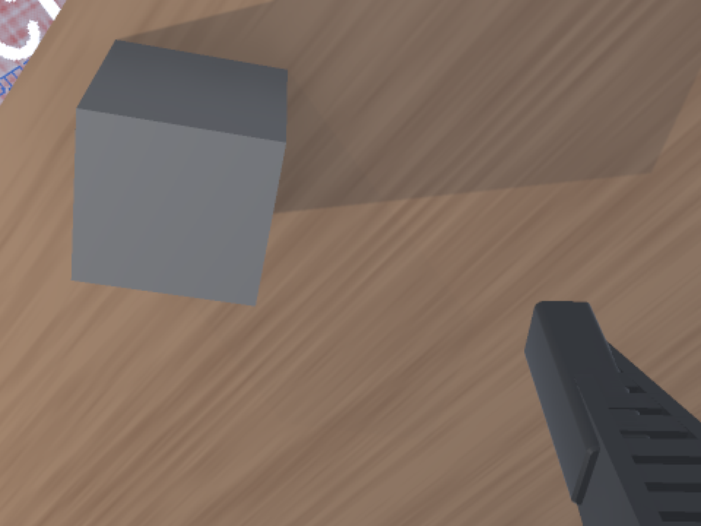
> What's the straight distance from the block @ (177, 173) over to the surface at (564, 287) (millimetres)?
155 mm
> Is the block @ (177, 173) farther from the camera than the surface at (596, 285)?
nope
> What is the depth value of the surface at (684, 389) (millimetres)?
325 mm
